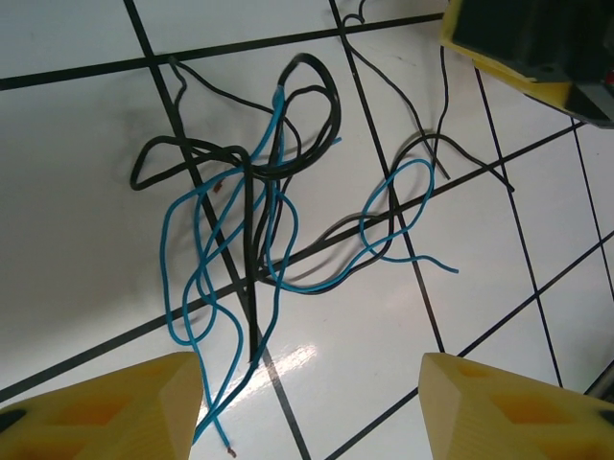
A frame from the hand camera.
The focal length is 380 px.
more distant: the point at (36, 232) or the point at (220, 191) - The point at (220, 191)
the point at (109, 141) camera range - 5.7 in
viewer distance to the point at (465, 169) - 9.4 in
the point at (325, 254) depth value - 7.5 in
